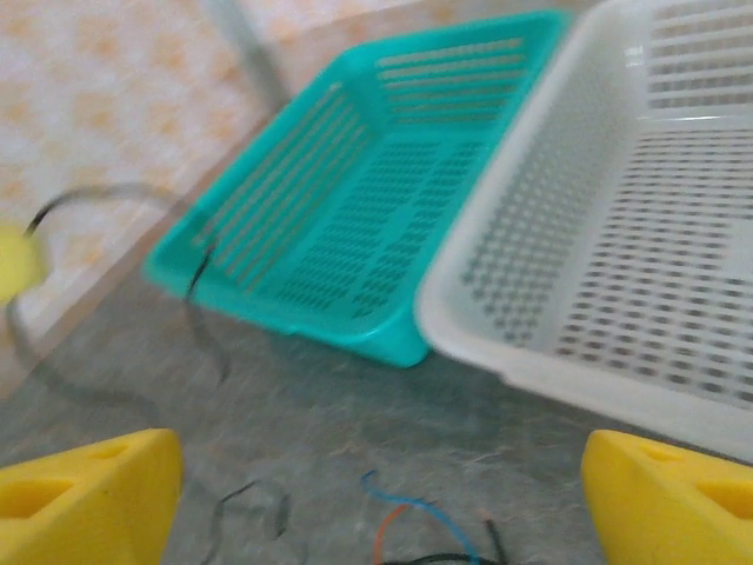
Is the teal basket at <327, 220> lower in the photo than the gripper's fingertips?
No.
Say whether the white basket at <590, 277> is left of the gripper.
No.
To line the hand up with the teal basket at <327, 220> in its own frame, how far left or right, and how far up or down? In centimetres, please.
Left 5.8 cm and down 8.9 cm.
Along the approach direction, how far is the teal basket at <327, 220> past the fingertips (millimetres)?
Around 406 mm.
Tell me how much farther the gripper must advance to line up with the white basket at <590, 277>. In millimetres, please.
Around 224 mm.
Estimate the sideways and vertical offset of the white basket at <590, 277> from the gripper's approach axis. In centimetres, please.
Right 14.7 cm and down 6.9 cm.
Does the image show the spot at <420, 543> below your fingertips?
Yes.
